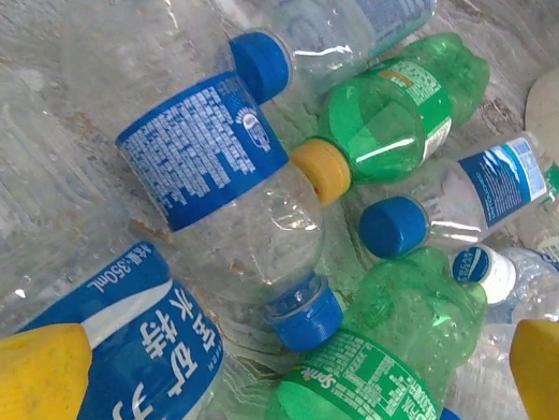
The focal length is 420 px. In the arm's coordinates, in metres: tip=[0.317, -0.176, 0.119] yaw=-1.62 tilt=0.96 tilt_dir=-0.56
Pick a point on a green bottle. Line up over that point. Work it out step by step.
Green bottle: pixel (373, 386)
Spot straight below the gripper: (213, 343)
Gap right in the image ~ 0.066 m
Gap up in the image ~ -0.015 m
Image right, in the arm's axes = (cos(yaw), sin(yaw)) = (cos(-1.62), sin(-1.62)) = (-0.049, -0.999)
Image up, in the arm's axes = (-sin(yaw), cos(yaw)) = (0.999, -0.049)
Move = gap right * image right + gap up * image up = 0.066 * (-0.049, -0.999) + (-0.015) * (0.999, -0.049) = (-0.018, -0.065) m
Target = tip + move = (0.317, -0.176) + (-0.018, -0.065) = (0.299, -0.241) m
Length of the move = sqrt((-0.018)**2 + (-0.065)**2) = 0.067 m
Lined up to begin with (within 0.02 m)? 0.067 >= 0.02, so no
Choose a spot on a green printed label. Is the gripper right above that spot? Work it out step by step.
Green printed label: pixel (352, 372)
Spot straight below the gripper: (213, 343)
Gap right in the image ~ 0.061 m
Gap up in the image ~ -0.010 m
Image right, in the arm's axes = (cos(yaw), sin(yaw)) = (cos(-1.62), sin(-1.62)) = (-0.049, -0.999)
Image up, in the arm's axes = (-sin(yaw), cos(yaw)) = (0.999, -0.049)
Move = gap right * image right + gap up * image up = 0.061 * (-0.049, -0.999) + (-0.010) * (0.999, -0.049) = (-0.013, -0.060) m
Target = tip + move = (0.317, -0.176) + (-0.013, -0.060) = (0.304, -0.236) m
Length of the move = sqrt((-0.013)**2 + (-0.060)**2) = 0.061 m
Lined up (within 0.02 m)? 0.061 >= 0.02, so no
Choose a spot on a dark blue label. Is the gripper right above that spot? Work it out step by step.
Dark blue label: pixel (504, 173)
Spot straight below the gripper: (213, 343)
Gap right in the image ~ 0.179 m
Gap up in the image ~ 0.094 m
Image right, in the arm's axes = (cos(yaw), sin(yaw)) = (cos(-1.62), sin(-1.62)) = (-0.049, -0.999)
Image up, in the arm's axes = (-sin(yaw), cos(yaw)) = (0.999, -0.049)
Move = gap right * image right + gap up * image up = 0.179 * (-0.049, -0.999) + 0.094 * (0.999, -0.049) = (0.085, -0.183) m
Target = tip + move = (0.317, -0.176) + (0.085, -0.183) = (0.402, -0.359) m
Length of the move = sqrt(0.085**2 + (-0.183)**2) = 0.202 m
Lined up (within 0.02 m)? 0.202 >= 0.02, so no
